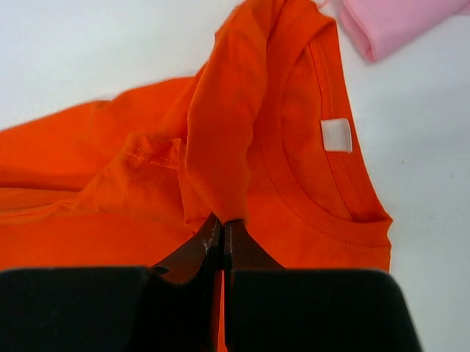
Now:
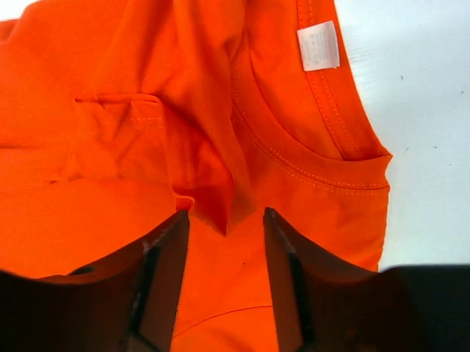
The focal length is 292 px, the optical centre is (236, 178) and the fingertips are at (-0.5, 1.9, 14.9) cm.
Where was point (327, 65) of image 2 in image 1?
[342, 149]
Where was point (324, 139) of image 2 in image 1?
[338, 204]
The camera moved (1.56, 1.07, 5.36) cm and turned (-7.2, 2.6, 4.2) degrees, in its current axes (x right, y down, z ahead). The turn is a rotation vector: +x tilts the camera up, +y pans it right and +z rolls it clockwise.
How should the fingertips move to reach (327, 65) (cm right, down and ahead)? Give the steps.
In image 1: (342, 149)
Lens distortion: small
Corrected for the turn = (342, 149) rotated by (7.2, -2.6, -4.2) degrees = (326, 105)
Shift in y = 105 − 65 = 40 px
Pixels from centre = 105 − 178 = -73 px
Depth = (focal length × move down − pixels from centre × move ahead) / shift = (292 × 1.07 − (-73) × 5.36) / 40 = (312.44 − (-391.28)) / 40 = 703.72 / 40 = 17.6 cm
Right of the camera = (x − centre x) × depth / focal length = (327 − 236) × 17.6 / 292 = 5.5 cm
Down from the camera = (y − centre y) × depth / focal length = (65 − 178) × 17.6 / 292 = -6.8 cm
From the fingertips = (right, down, depth) − fingertips = (5.5, -6.8, 17.6) − (-0.5, 1.9, 14.9) = (6.0, -8.7, 2.7) cm
Between the fingers? no
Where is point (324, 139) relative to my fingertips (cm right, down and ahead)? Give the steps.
In image 1: (338, 204)
Lens distortion: small
Corrected for the turn = (338, 204) rotated by (7.2, -2.6, -4.2) degrees = (323, 160)
Shift in y = 160 − 139 = 21 px
Pixels from centre = 160 − 178 = -18 px
Depth = (focal length × move down − pixels from centre × move ahead) / shift = (292 × 1.07 − (-18) × 5.36) / 21 = (312.44 − (-96.48)) / 21 = 408.92 / 21 = 19.5 cm
Right of the camera = (x − centre x) × depth / focal length = (324 − 236) × 19.5 / 292 = 5.9 cm
Down from the camera = (y − centre y) × depth / focal length = (139 − 178) × 19.5 / 292 = -2.6 cm
From the fingertips = (right, down, depth) − fingertips = (5.9, -2.6, 19.5) − (-0.5, 1.9, 14.9) = (6.4, -4.5, 4.6) cm
Between the fingers? no
